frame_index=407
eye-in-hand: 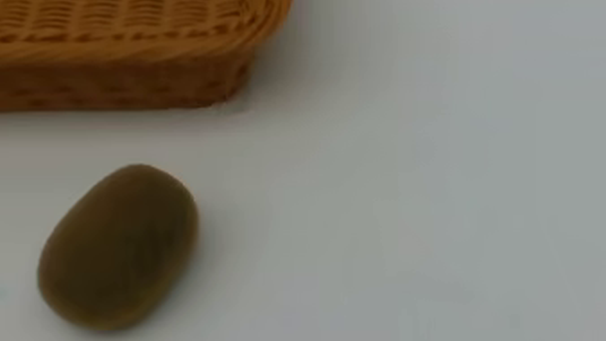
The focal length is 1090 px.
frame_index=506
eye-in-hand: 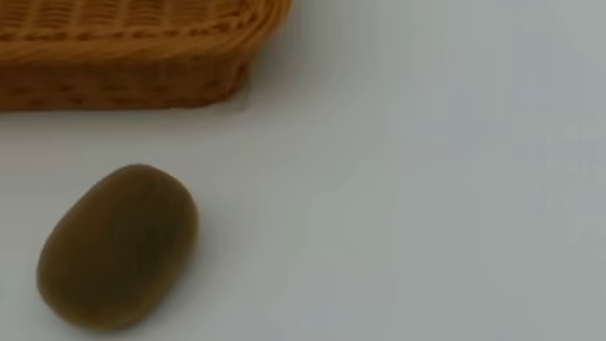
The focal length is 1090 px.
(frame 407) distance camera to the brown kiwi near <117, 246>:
45.5 cm.
